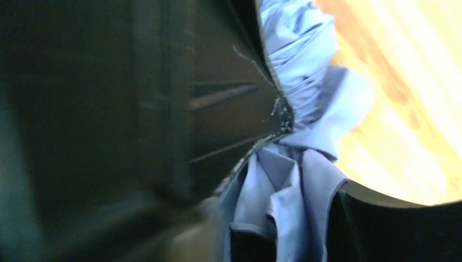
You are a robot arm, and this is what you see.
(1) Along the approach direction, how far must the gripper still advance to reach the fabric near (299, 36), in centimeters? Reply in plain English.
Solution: The along-axis distance from the fingertips to the fabric near (299, 36) works out to 4.1 centimeters.
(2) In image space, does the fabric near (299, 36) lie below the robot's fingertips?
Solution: No.
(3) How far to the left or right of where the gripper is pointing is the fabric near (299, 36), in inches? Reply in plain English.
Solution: The side offset from the fingertips to the fabric near (299, 36) works out to 1.8 inches right.
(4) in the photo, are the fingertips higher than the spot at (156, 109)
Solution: No.
